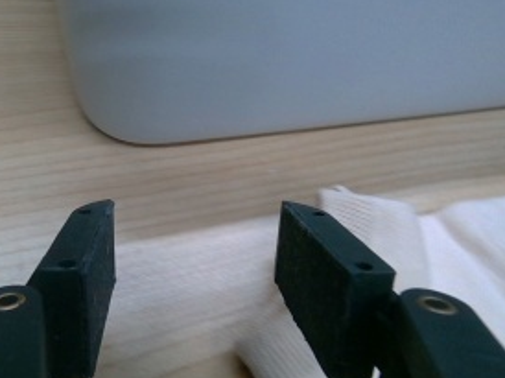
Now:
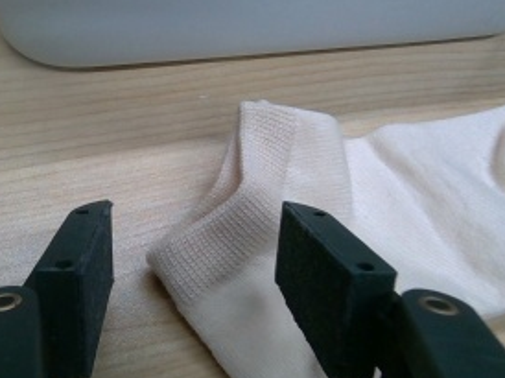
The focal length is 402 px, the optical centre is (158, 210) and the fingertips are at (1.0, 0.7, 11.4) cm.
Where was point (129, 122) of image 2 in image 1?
[204, 198]
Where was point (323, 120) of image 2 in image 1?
[401, 206]
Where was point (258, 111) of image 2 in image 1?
[338, 199]
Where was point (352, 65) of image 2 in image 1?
[415, 135]
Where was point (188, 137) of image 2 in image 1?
[262, 213]
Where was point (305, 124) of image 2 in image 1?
[384, 213]
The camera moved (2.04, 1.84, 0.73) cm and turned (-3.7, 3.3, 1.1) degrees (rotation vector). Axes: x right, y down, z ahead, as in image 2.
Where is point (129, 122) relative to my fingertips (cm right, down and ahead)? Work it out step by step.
In image 1: (204, 198)
Lens distortion: small
Without the rotation = (204, 198) rotated by (3.7, -3.3, -1.1) degrees = (180, 171)
Parallax in x = 180 - 129 = 51 px
Pixels from centre = 180 - 158 = 22 px
Depth = (focal length * move right - pixels from centre * move ahead) / parallax = (402 * 2.04 - 22 * 0.73) / 51 = (820.08 - 16.06) / 51 = 804.02 / 51 = 15.8 cm
Right of the camera = (x - centre x) * depth / focal length = (129 - 158) * 15.8 / 402 = -1.1 cm
Down from the camera = (y - centre y) * depth / focal length = (122 - 210) * 15.8 / 402 = -3.5 cm
Offset = (right, down, depth) - fingertips = (-1.1, -3.5, 15.8) - (1.0, 0.7, 11.4) = (-2.1, -4.2, 4.4) cm
Between the fingers? no
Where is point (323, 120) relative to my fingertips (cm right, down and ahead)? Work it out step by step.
In image 1: (401, 206)
Lens distortion: small
Without the rotation = (401, 206) rotated by (3.7, -3.3, -1.1) degrees = (371, 176)
Parallax in y = 176 - 120 = 56 px
Pixels from centre = 176 - 210 = -34 px
Depth = (focal length * move down - pixels from centre * move ahead) / parallax = (402 * 1.84 - (-34) * 0.73) / 56 = (739.68 - (-24.82)) / 56 = 764.5 / 56 = 13.7 cm
Right of the camera = (x - centre x) * depth / focal length = (323 - 158) * 13.7 / 402 = 5.6 cm
Down from the camera = (y - centre y) * depth / focal length = (120 - 210) * 13.7 / 402 = -3.1 cm
Offset = (right, down, depth) - fingertips = (5.6, -3.1, 13.7) - (1.0, 0.7, 11.4) = (4.6, -3.8, 2.3) cm
Between the fingers? no
